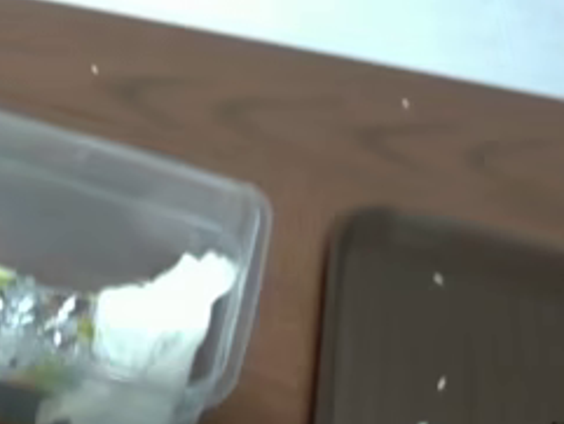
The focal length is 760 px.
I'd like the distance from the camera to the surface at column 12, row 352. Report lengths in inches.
~13.1 in
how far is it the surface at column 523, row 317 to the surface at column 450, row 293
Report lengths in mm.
~50 mm
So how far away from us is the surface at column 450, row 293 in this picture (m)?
~0.530 m
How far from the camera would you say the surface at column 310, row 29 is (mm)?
~664 mm
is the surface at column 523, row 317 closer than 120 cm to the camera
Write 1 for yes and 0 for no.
1
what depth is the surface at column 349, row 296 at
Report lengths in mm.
~506 mm
